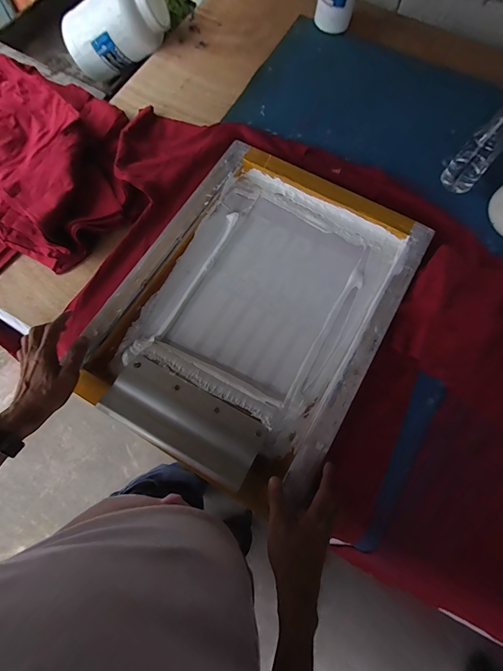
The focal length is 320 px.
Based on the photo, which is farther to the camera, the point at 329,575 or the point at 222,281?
the point at 329,575

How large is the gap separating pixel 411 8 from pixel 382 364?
45.29 inches

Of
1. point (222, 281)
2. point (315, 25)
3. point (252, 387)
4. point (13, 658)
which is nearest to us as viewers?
point (13, 658)

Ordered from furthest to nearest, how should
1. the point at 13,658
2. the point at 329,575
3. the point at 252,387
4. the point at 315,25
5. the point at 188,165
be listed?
the point at 329,575 > the point at 315,25 > the point at 188,165 > the point at 252,387 > the point at 13,658

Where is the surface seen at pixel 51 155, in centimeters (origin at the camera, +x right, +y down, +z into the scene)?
(-41.6, -37.4, 67.3)

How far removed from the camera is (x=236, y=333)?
0.601 meters

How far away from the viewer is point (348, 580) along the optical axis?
4.496 ft

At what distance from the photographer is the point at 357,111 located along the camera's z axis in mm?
798

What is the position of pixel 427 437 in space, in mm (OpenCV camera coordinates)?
(313, 181, 575)

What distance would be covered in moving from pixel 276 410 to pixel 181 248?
14.55 inches

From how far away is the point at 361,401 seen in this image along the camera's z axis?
548 millimetres

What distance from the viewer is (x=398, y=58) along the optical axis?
0.885 metres

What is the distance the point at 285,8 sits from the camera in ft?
2.964

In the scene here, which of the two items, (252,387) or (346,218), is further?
(346,218)

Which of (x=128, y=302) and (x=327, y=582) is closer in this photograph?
(x=128, y=302)

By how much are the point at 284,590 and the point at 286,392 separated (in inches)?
10.63

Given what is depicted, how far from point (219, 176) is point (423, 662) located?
1816 millimetres

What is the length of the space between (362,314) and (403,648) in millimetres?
1468

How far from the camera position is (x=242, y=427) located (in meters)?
0.509

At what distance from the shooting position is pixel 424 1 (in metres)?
0.961

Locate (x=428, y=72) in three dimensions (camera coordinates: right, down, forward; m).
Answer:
(0.472, -0.699, 0.862)

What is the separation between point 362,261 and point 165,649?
62.7 centimetres

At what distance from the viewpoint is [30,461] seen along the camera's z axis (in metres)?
1.385
